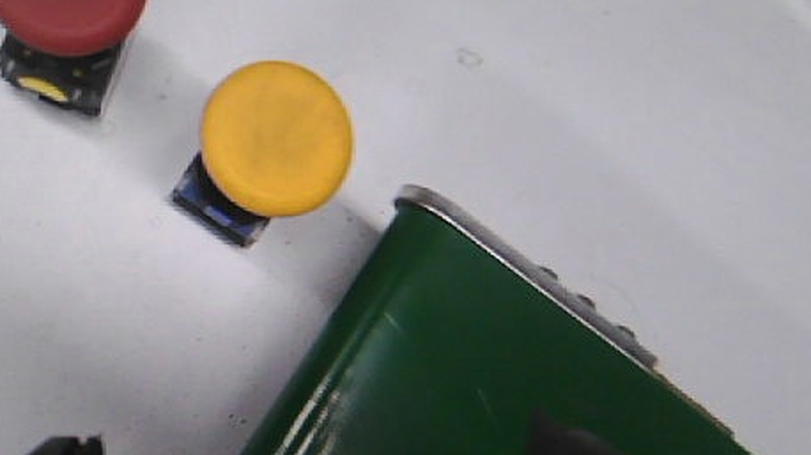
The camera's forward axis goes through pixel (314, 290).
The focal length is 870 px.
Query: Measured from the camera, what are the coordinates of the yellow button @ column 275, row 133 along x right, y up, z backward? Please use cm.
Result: (-1.0, 3.8, -21.0)
